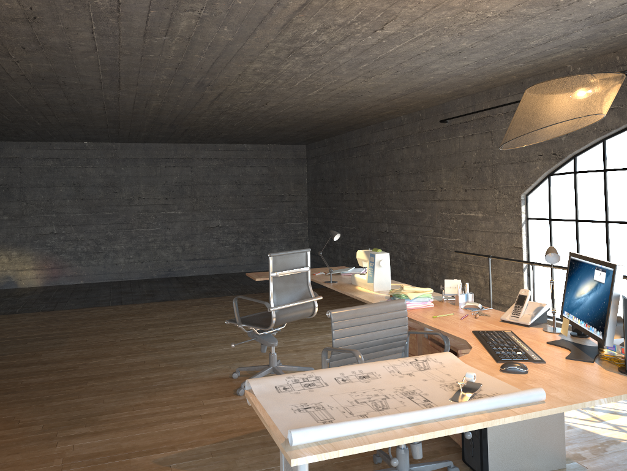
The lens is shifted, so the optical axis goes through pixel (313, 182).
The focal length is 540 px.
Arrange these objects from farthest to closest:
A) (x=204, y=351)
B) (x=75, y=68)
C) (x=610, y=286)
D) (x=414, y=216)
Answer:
(x=414, y=216), (x=204, y=351), (x=75, y=68), (x=610, y=286)

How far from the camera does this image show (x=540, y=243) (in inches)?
1079

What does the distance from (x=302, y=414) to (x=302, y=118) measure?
241 inches

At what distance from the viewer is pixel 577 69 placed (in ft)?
15.4

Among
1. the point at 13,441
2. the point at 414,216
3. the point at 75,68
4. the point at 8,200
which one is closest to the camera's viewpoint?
the point at 13,441

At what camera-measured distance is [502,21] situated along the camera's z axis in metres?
3.50

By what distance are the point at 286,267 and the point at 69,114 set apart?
14.2ft

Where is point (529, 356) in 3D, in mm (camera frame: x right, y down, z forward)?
(875, 701, 2191)

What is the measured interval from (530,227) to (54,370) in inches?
1044

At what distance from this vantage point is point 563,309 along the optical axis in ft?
8.15

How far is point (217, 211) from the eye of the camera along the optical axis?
35.5 ft

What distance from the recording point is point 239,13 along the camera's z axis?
3.25m

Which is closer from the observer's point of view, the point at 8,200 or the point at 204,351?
the point at 204,351

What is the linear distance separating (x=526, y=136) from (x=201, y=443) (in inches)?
96.7

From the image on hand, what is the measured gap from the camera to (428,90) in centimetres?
578

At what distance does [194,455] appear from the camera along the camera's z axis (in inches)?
117

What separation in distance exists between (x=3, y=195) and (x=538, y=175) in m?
8.80

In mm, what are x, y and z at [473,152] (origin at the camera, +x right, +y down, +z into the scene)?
(1799, -342, 6074)

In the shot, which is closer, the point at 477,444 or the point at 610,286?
the point at 610,286

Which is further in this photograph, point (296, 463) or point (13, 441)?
point (13, 441)

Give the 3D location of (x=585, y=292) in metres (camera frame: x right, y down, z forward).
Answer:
(1.14, 0.46, 2.28)

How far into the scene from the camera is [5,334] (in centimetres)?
584

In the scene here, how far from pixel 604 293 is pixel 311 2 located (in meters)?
2.10
